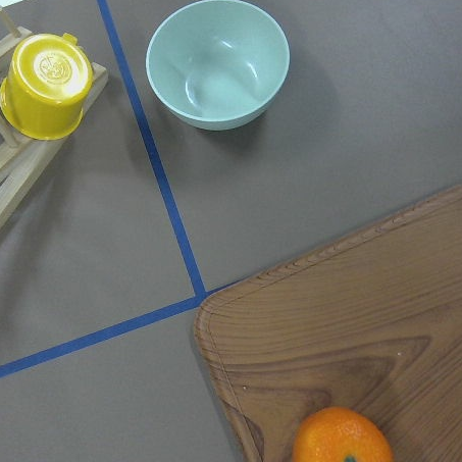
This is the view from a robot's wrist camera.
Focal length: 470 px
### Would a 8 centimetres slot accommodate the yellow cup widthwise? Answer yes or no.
Yes.

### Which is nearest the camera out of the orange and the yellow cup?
The orange.

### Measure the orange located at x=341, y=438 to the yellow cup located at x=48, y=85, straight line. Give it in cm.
34.9 centimetres.

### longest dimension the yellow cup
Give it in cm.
9.6 centimetres.

